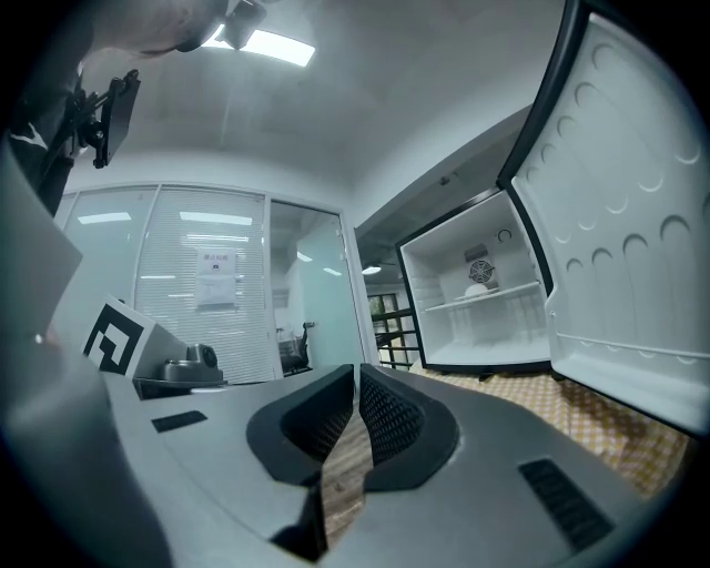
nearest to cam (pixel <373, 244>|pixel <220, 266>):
Pixel <220, 266>.
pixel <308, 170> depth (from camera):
192.7 cm.
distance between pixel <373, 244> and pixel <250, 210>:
290.6 cm.
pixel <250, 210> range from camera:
139.0 cm.
